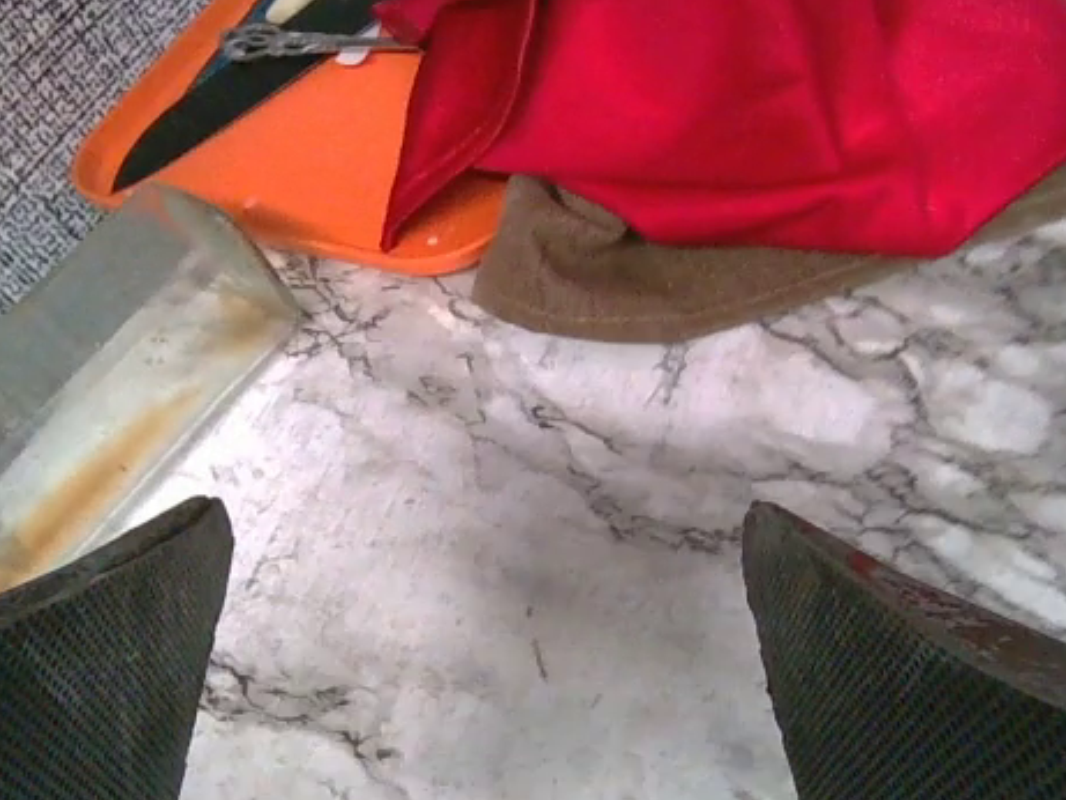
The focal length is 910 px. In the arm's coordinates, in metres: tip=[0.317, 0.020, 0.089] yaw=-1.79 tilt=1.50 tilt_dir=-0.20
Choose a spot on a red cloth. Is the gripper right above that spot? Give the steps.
Red cloth: pixel (731, 54)
Spot straight below the gripper: (557, 683)
Error right in the picture: about 0.064 m
Error up in the picture: about 0.123 m
Picture right, in the arm's axes = (cos(yaw), sin(yaw)) = (cos(-1.79), sin(-1.79)) = (-0.217, -0.976)
Picture up, in the arm's axes = (-sin(yaw), cos(yaw)) = (0.976, -0.217)
Move = error right * picture right + error up * picture up = 0.064 * (-0.217, -0.976) + 0.123 * (0.976, -0.217) = (0.106, -0.089) m
New position = tip + move = (0.317, 0.020) + (0.106, -0.089) = (0.423, -0.069) m
Length of the move = sqrt(0.106^2 + (-0.089)^2) = 0.138 m
Lined up (within 0.02 m)? 0.138 >= 0.02, so no
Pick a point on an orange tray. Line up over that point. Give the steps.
Orange tray: pixel (299, 169)
Spot straight below the gripper: (557, 683)
Error right in the picture: about -0.090 m
Error up in the picture: about 0.206 m
Picture right, in the arm's axes = (cos(yaw), sin(yaw)) = (cos(-1.79), sin(-1.79)) = (-0.217, -0.976)
Picture up, in the arm's axes = (-sin(yaw), cos(yaw)) = (0.976, -0.217)
Move = error right * picture right + error up * picture up = -0.090 * (-0.217, -0.976) + 0.206 * (0.976, -0.217) = (0.221, 0.043) m
New position = tip + move = (0.317, 0.020) + (0.221, 0.043) = (0.538, 0.063) m
Length of the move = sqrt(0.221^2 + 0.043^2) = 0.225 m
Already lined up (within 0.02 m)? 0.225 >= 0.02, so no
